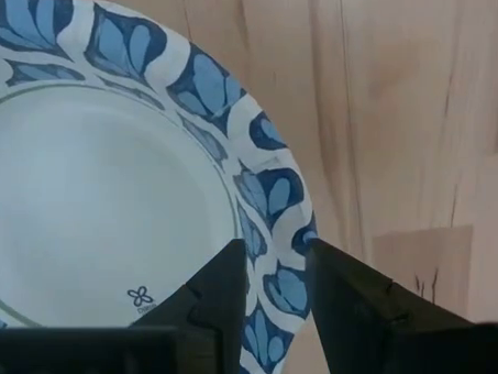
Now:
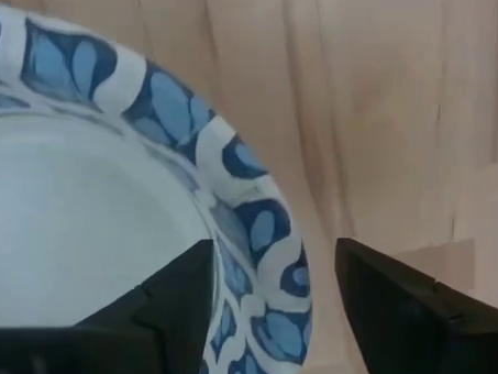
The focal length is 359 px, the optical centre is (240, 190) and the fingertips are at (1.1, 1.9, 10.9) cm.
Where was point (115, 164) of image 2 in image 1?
[152, 135]
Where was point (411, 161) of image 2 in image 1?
[418, 145]
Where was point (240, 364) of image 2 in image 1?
[250, 318]
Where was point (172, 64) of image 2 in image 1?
[208, 48]
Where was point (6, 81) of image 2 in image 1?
[71, 56]
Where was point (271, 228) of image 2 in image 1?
[287, 194]
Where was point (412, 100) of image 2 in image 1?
[423, 89]
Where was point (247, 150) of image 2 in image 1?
[271, 125]
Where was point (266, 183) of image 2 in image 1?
[285, 155]
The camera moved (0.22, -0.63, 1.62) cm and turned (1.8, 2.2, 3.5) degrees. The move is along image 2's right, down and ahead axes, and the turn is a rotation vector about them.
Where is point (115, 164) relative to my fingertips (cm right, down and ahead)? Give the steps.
In image 1: (152, 135)
Lens distortion: small
Without the rotation = (152, 135) rotated by (-1.8, -2.2, -3.5) degrees = (135, 152)
Parallax in x = 135 - 115 = 20 px
Pixels from centre = 135 - 240 = -105 px
Depth = (focal length × move right - pixels from centre × move ahead) / parallax = (359 × 0.22 - (-105) × 1.62) / 20 = (78.98 - (-170.1)) / 20 = 249.08 / 20 = 12.5 cm
Right of the camera = (x - centre x) × depth / focal length = (115 - 240) × 12.5 / 359 = -4.4 cm
Down from the camera = (y - centre y) × depth / focal length = (164 - 190) × 12.5 / 359 = -0.9 cm
From the fingertips = (right, down, depth) - fingertips = (-4.4, -0.9, 12.5) - (1.1, 1.9, 10.9) = (-5.5, -2.8, 1.6) cm
Between the fingers? no
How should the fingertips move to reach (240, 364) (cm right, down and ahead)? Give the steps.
In image 1: (250, 318)
Lens distortion: small
Without the rotation = (250, 318) rotated by (-1.8, -2.2, -3.5) degrees = (244, 330)
Parallax in y = 330 - 364 = -34 px
Pixels from centre = 330 - 190 = 140 px
Depth = (focal length × move down - pixels from centre × move ahead) / parallax = (359 × (-0.63) - 140 × 1.62) / (-34) = (-226.17 - 226.8) / (-34) = -452.97 / (-34) = 13.3 cm
Right of the camera = (x - centre x) × depth / focal length = (240 - 240) × 13.3 / 359 = 0.0 cm
Down from the camera = (y - centre y) × depth / focal length = (364 - 190) × 13.3 / 359 = 6.4 cm
From the fingertips = (right, down, depth) - fingertips = (0.0, 6.4, 13.3) - (1.1, 1.9, 10.9) = (-1.1, 4.5, 2.4) cm
Between the fingers? no
